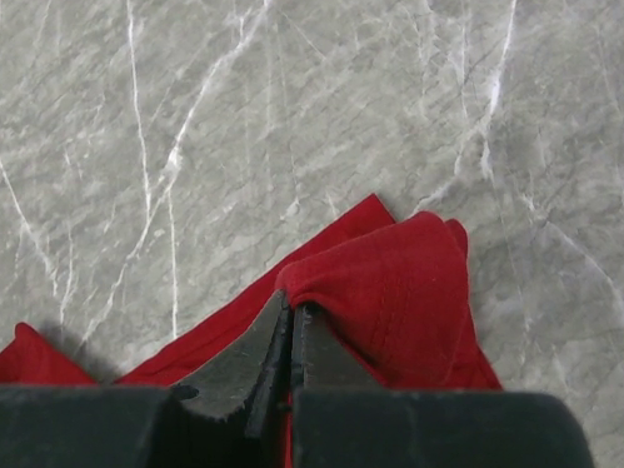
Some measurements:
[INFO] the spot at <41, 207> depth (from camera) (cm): 40.4
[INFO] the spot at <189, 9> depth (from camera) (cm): 37.5
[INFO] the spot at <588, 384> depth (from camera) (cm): 25.0
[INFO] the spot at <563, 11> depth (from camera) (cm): 27.9
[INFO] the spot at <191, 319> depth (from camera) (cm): 33.9
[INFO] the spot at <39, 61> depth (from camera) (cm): 42.7
